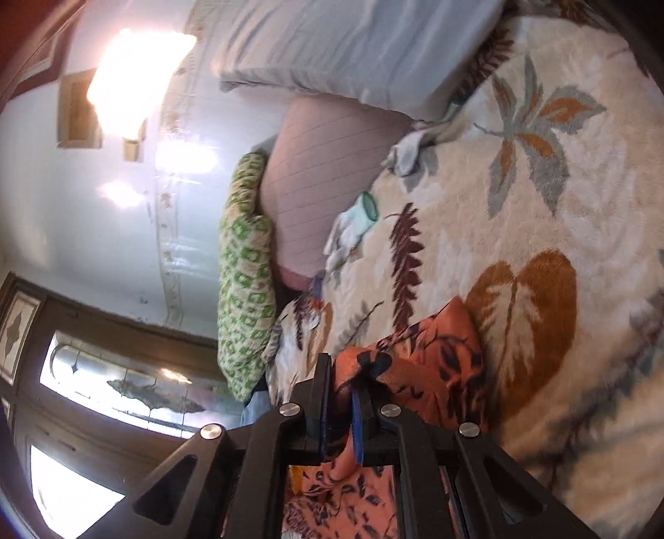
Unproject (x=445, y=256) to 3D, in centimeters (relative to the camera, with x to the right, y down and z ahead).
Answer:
(11.2, -3.6, 24.3)

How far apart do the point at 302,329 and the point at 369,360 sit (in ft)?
1.744

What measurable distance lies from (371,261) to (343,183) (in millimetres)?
164

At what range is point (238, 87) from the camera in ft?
1.628

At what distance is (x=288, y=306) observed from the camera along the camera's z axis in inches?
26.43

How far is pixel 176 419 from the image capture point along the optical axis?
1.012 meters

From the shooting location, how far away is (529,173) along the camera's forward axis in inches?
5.94

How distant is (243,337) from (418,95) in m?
0.672

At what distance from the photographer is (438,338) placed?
0.624 ft

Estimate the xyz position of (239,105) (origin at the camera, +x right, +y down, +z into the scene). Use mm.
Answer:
(-276, -527, 542)

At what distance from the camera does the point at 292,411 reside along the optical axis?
0.250ft

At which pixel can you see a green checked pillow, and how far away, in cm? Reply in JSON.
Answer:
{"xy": [245, 290], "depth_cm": 57.8}

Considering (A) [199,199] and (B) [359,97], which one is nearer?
(B) [359,97]

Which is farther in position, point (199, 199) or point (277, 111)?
point (199, 199)

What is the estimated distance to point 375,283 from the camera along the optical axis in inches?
14.15

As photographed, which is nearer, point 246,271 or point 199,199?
point 246,271

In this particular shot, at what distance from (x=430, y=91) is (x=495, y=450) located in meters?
0.283

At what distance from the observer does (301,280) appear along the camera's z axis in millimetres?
631
